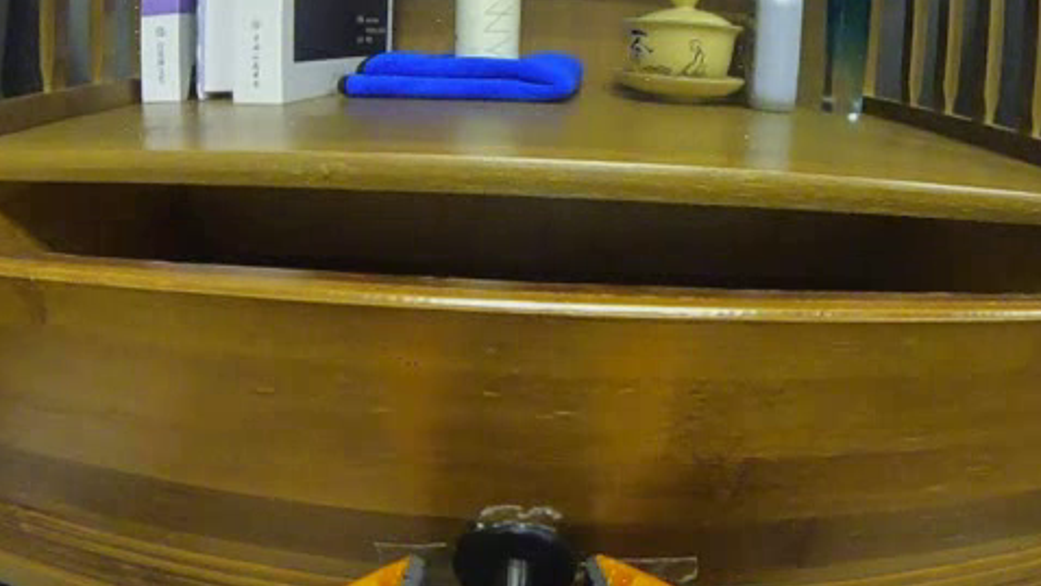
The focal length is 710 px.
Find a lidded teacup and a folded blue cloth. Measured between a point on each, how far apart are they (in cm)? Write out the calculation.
Lidded teacup: at (684, 42), depth ≈ 42.6 cm
Folded blue cloth: at (467, 79), depth ≈ 41.2 cm
Offset in the image plane ≈ 14.3 cm
Depth offset = 42.6 - 41.2 = 1.4 cm
Total distance = sqrt(offset in the image plane^2 + depth offset^2) = sqrt(14.3^2 + 1.4^2) = 14.4 cm
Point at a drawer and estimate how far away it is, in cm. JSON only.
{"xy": [530, 432], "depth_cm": 12.3}
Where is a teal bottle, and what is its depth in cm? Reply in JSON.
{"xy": [850, 25], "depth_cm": 44.6}
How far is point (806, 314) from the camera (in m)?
0.114
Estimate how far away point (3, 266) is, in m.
0.123
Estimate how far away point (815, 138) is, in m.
0.322
